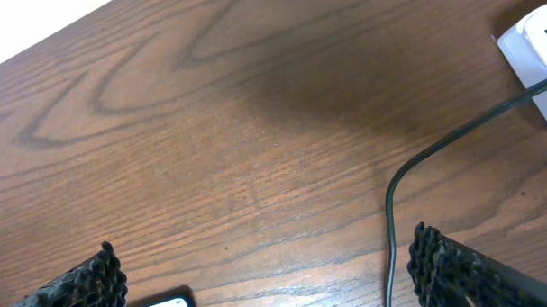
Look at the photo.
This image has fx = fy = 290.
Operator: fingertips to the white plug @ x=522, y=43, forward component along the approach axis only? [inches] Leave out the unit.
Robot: 6.0
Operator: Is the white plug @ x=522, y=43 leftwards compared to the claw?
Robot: no
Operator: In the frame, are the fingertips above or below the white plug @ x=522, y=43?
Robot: below
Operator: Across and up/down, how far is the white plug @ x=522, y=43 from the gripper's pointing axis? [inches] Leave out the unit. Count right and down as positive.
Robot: 7.4, -2.4
